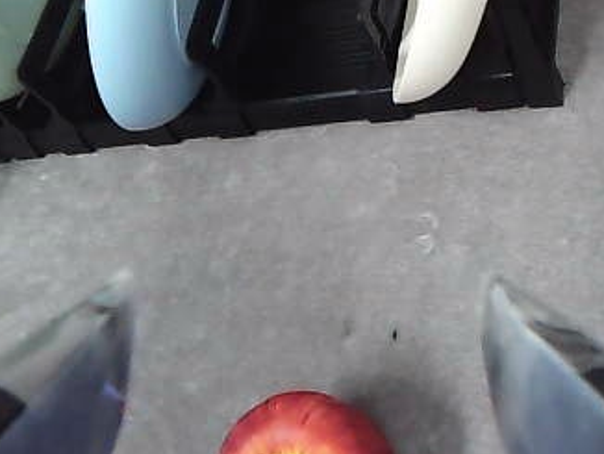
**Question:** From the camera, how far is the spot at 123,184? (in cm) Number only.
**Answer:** 52.1

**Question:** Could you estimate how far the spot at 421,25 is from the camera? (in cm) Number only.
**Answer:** 31.7

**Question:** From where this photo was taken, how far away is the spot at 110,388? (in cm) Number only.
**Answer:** 12.2

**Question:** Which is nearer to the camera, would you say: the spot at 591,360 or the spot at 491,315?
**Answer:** spot at 591,360

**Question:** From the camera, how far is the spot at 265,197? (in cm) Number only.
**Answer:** 46.0

